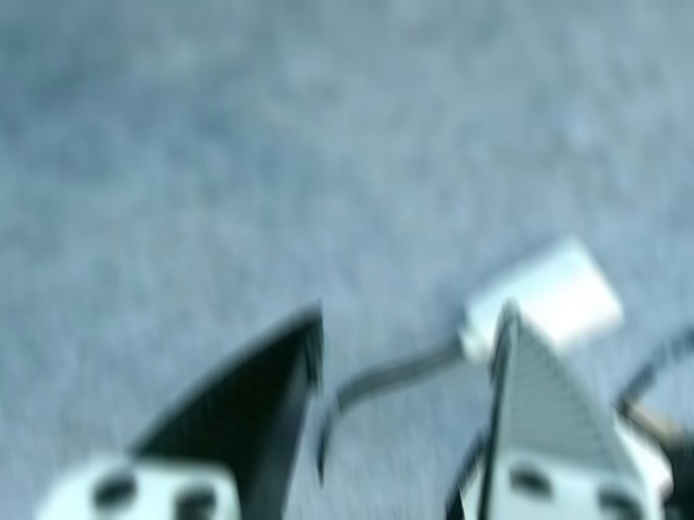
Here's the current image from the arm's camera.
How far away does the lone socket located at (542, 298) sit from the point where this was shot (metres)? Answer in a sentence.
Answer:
The distance from the camera to the lone socket located at (542, 298) is 0.182 meters.
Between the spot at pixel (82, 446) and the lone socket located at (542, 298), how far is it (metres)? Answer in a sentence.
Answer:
The lone socket located at (542, 298) and the spot at pixel (82, 446) sit about 0.222 meters from each other.
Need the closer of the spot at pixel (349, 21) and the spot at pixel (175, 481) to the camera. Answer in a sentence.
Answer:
Measured from the camera, the closer of the spot at pixel (349, 21) and the spot at pixel (175, 481) is the spot at pixel (175, 481).
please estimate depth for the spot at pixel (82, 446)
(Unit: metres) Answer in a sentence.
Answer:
From the viewpoint of this photo, the spot at pixel (82, 446) is 0.240 meters away.
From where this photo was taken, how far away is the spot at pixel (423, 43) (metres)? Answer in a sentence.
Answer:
The distance from the camera to the spot at pixel (423, 43) is 0.143 meters.
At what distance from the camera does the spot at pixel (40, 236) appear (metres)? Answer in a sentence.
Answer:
The spot at pixel (40, 236) sits 0.171 meters from the camera.
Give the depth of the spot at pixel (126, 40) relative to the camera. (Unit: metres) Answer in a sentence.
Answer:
The camera sees the spot at pixel (126, 40) at a depth of 0.138 meters.
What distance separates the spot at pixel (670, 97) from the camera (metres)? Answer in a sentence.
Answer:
The distance from the camera to the spot at pixel (670, 97) is 0.156 meters.
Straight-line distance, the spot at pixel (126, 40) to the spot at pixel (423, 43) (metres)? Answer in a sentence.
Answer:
distance from the spot at pixel (126, 40) to the spot at pixel (423, 43) is roughly 0.084 meters
